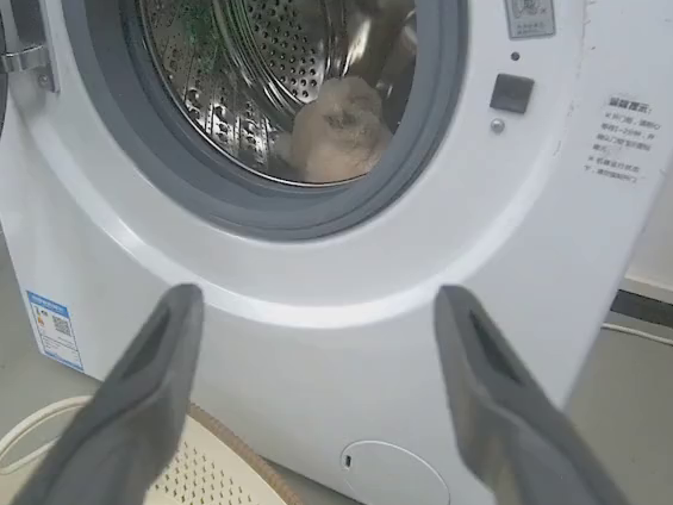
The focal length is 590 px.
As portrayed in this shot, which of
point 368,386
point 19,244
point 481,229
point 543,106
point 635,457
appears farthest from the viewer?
point 635,457

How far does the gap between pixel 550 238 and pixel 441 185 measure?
0.08 m

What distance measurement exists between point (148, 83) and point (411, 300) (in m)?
0.33

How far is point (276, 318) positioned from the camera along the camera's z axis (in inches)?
21.26

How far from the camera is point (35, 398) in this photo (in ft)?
2.41

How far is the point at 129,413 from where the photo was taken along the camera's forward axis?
7.9 cm

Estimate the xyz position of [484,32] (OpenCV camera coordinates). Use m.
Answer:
(0.090, -0.134, 0.365)

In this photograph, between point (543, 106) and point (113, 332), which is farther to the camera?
point (113, 332)

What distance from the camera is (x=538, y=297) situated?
16.21 inches

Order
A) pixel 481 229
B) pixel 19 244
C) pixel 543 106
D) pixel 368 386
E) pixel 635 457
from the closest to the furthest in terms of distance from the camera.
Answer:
pixel 543 106 → pixel 481 229 → pixel 368 386 → pixel 19 244 → pixel 635 457

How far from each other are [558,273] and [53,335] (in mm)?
610

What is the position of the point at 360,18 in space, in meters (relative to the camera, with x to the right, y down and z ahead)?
(0.031, -0.308, 0.778)

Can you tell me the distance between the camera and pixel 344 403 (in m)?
0.55

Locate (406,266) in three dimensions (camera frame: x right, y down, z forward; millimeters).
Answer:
(55, 11, 466)

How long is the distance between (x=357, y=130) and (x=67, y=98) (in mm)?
280

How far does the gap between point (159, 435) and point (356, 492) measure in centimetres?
58.3

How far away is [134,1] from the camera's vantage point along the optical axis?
527 millimetres

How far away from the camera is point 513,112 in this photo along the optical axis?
37.9 cm

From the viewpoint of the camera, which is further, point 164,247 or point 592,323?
point 164,247

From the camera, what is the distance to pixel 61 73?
1.722 ft

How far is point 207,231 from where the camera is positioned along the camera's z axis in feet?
1.79

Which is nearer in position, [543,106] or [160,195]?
[543,106]

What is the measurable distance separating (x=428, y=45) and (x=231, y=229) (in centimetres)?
24.7
